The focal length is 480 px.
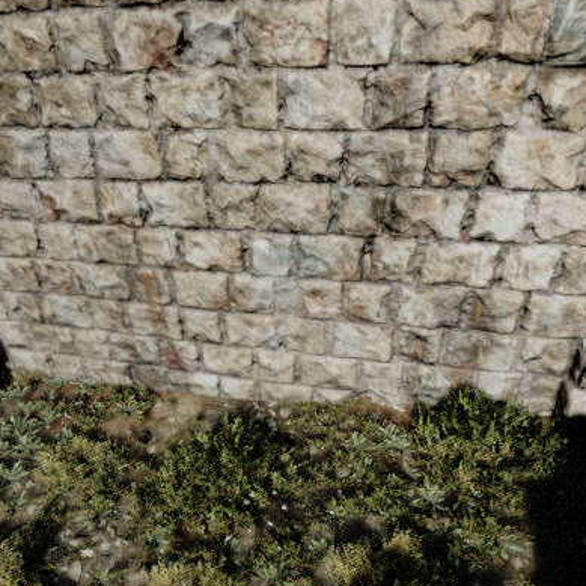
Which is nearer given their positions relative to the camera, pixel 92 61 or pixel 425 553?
pixel 92 61

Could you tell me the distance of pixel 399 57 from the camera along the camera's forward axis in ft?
11.9

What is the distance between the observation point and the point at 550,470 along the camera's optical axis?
479 cm

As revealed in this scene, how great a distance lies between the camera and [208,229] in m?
4.58

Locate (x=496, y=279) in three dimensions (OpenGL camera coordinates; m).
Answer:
(1.79, 0.13, -4.55)

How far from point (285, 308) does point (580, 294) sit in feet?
8.63

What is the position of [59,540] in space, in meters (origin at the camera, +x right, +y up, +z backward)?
(-2.20, -2.31, -4.35)

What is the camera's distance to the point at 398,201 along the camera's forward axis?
4.23m

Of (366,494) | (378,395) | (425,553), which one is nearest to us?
(425,553)

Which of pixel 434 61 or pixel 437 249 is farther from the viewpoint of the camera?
pixel 437 249

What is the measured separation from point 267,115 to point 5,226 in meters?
3.12

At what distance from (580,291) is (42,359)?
602 centimetres

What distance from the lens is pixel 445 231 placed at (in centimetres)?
435

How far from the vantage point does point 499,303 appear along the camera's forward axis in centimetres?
468

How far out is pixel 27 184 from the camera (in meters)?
4.55

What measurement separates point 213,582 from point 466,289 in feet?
10.9

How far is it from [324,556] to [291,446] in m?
1.22

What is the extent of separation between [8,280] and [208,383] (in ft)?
8.69

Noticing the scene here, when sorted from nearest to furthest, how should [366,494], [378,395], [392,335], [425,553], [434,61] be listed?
1. [434,61]
2. [425,553]
3. [366,494]
4. [392,335]
5. [378,395]

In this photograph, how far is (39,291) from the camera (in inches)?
210

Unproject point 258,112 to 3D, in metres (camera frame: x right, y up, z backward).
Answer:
(-0.30, 1.50, -3.94)

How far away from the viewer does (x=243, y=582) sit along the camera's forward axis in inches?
153

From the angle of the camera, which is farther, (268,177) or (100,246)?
(100,246)
